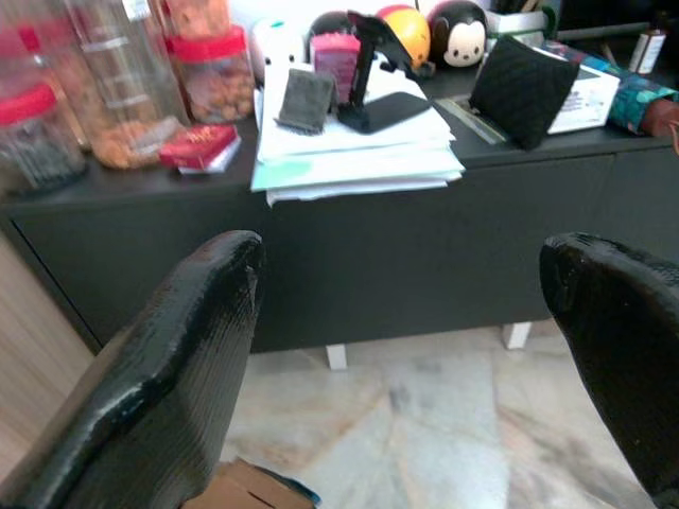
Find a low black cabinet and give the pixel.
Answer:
(403, 243)

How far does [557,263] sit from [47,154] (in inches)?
24.35

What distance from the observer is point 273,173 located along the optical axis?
0.480 metres

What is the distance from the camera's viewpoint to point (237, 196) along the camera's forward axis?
0.541 metres

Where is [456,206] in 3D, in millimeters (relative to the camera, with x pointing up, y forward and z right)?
(52, 571, 159)

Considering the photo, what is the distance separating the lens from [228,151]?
58.6 cm

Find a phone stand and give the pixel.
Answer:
(366, 63)

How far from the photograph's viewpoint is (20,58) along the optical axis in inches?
20.30

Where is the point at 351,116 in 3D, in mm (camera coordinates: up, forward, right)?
(155, 516, 17)

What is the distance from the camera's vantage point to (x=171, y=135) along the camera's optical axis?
593 mm

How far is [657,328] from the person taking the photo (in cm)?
6.3

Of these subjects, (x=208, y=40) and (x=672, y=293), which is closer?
(x=672, y=293)

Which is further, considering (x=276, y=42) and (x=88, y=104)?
(x=276, y=42)

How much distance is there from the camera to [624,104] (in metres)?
0.546

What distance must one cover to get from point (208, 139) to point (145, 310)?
1.829ft

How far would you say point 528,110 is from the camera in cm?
53.7

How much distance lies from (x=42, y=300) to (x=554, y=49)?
2.768 ft

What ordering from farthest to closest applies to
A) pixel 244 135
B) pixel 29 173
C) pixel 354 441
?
1. pixel 354 441
2. pixel 244 135
3. pixel 29 173

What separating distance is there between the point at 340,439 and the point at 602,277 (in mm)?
862
